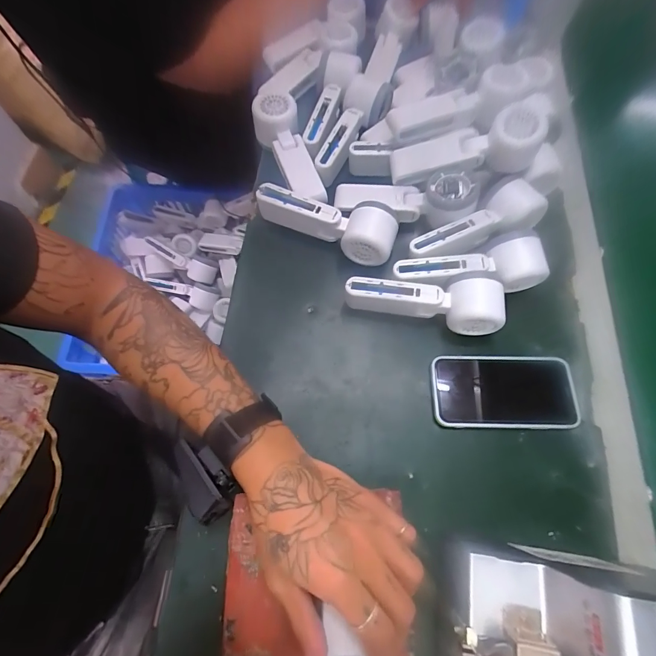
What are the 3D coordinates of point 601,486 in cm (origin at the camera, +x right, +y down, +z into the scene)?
(25.9, 15.1, 34.4)

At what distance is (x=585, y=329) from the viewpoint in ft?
1.314

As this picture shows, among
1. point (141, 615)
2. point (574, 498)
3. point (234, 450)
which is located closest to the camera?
point (234, 450)

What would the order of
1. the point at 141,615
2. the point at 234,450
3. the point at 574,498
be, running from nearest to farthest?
the point at 234,450
the point at 574,498
the point at 141,615

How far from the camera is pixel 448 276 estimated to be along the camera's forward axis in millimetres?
387

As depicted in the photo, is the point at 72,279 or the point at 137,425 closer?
the point at 72,279

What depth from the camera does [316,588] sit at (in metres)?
0.239

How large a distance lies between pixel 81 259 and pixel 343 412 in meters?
0.278

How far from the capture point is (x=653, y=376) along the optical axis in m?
1.112

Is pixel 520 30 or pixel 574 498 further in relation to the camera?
pixel 520 30

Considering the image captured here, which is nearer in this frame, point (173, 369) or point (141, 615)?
point (173, 369)

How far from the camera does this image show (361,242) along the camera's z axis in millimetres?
390

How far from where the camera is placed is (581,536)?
13.06 inches

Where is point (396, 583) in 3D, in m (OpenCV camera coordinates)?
(0.047, 0.175, 0.248)

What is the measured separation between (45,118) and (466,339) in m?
1.440

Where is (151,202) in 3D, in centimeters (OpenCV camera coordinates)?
(-41.1, -29.3, 84.5)

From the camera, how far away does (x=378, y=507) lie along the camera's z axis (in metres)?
0.282

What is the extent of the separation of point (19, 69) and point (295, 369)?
138.4 cm

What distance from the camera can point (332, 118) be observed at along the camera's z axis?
445mm

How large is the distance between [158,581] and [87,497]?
14.7 centimetres

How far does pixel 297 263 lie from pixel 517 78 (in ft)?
1.059

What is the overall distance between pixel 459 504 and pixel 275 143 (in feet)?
1.448

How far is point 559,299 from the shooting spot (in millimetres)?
413
